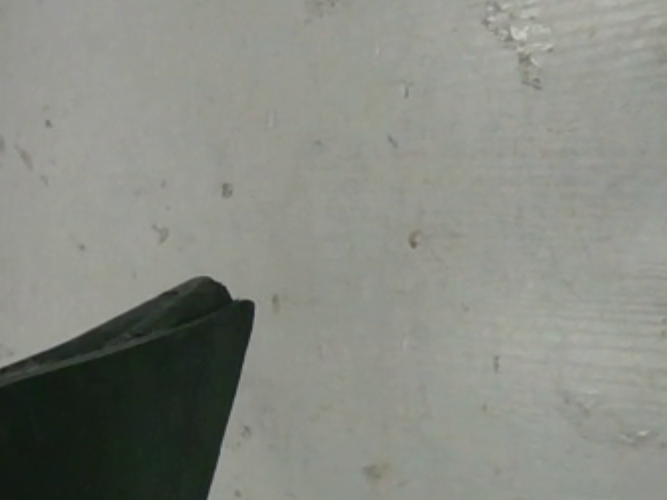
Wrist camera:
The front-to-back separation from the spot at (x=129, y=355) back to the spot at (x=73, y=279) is 10.4 inches.
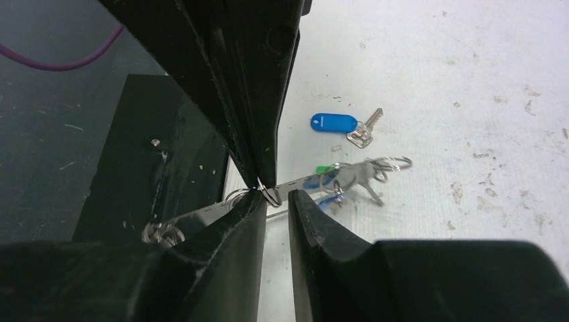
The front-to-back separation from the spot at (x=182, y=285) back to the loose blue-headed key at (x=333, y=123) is 10.5 inches.
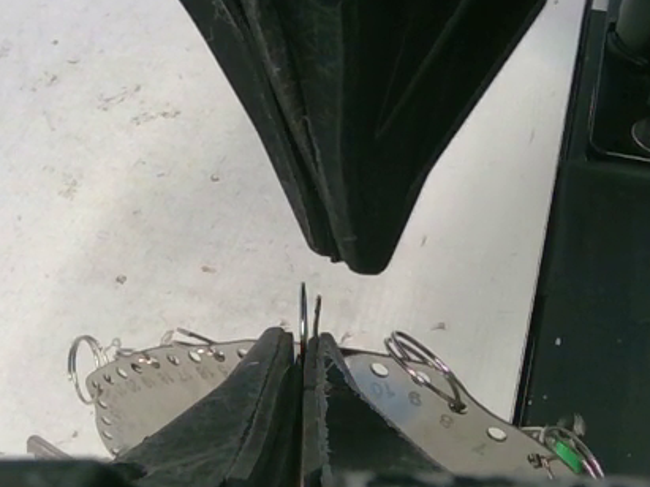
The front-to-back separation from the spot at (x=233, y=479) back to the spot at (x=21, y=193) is 12.2 inches.
